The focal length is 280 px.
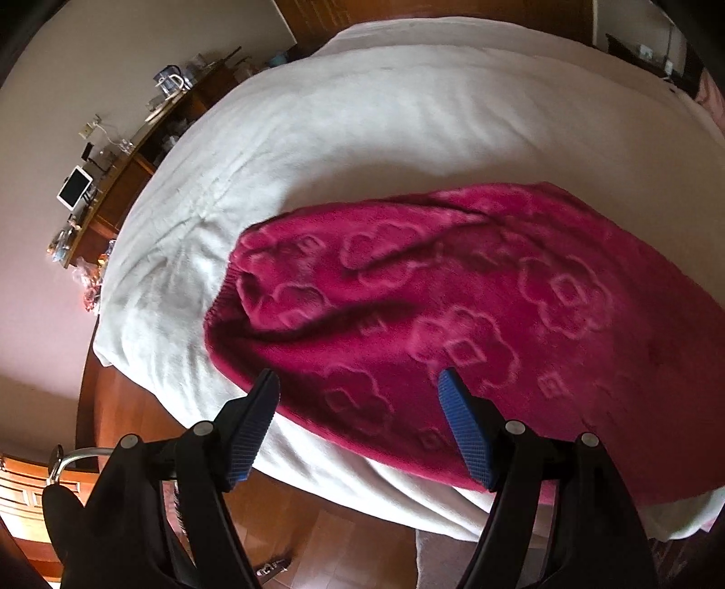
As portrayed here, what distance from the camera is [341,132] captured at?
0.37 metres

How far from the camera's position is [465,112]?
295 millimetres

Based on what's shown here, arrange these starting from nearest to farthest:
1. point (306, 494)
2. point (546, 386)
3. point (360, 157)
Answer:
point (546, 386)
point (360, 157)
point (306, 494)

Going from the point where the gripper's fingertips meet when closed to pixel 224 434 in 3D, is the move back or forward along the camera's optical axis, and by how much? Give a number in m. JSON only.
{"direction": "back", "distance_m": 0.059}

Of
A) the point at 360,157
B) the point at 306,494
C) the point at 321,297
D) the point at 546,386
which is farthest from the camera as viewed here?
the point at 306,494

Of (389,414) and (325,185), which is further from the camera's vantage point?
(325,185)

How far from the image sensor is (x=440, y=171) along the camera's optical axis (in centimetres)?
28.1

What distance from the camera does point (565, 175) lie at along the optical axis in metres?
0.23

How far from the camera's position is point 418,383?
0.21 meters

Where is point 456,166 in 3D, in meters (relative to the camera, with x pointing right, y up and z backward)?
(0.109, 0.149, -0.275)

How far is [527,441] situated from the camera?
0.06 metres

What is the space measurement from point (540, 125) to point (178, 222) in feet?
2.09

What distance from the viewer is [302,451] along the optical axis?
0.25 metres

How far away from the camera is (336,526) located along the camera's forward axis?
2.175 ft

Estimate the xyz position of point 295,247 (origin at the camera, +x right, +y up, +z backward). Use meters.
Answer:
(-0.059, 0.048, -0.250)

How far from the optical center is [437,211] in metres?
0.23

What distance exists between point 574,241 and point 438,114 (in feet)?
0.83

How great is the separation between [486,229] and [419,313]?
97mm

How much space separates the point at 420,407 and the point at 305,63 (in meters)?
0.73

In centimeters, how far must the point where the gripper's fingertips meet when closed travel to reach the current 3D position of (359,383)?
9.8

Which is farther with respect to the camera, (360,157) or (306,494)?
(306,494)

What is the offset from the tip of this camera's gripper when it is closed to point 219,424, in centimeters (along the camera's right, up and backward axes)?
(-4.5, -0.6, 5.5)

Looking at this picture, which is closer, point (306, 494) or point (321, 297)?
point (321, 297)

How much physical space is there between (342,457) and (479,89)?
510 mm

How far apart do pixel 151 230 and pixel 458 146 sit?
1.958 feet

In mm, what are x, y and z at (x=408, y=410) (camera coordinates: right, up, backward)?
(38, -86, -202)

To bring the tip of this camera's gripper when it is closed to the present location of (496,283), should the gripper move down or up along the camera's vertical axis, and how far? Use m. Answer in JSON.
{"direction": "up", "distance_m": 0.047}
